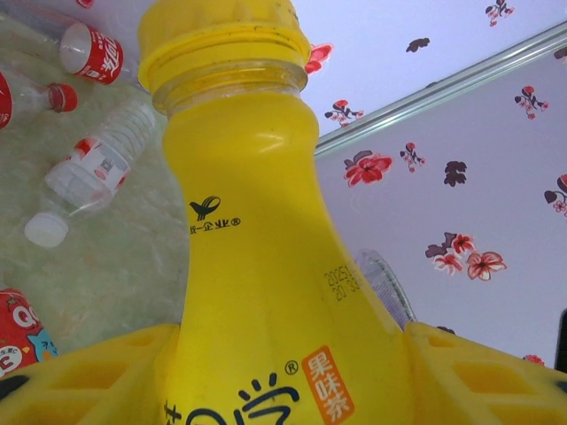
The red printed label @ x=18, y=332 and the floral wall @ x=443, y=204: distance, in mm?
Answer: Roughly 733 millimeters in a straight line.
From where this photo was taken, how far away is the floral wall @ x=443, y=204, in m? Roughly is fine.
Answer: It's 0.74 meters away.
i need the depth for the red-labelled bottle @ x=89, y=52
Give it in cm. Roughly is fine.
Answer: Close to 42 centimeters.
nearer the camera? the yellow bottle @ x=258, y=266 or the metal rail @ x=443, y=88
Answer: The yellow bottle is nearer.
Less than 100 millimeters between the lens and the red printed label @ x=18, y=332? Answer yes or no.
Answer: no
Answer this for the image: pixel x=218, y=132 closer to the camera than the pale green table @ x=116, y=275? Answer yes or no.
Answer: yes
